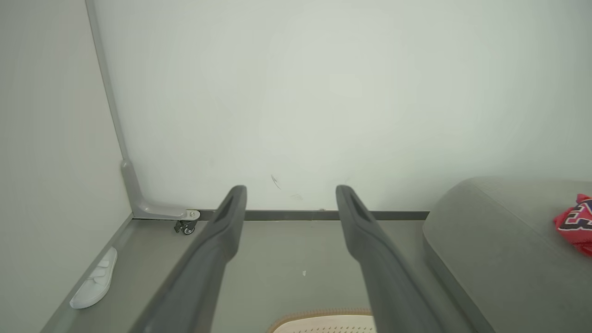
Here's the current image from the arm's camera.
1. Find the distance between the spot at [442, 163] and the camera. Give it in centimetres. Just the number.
82.1
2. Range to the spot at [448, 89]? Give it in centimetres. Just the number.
68.2
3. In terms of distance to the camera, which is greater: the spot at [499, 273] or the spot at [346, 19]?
spot at [346, 19]
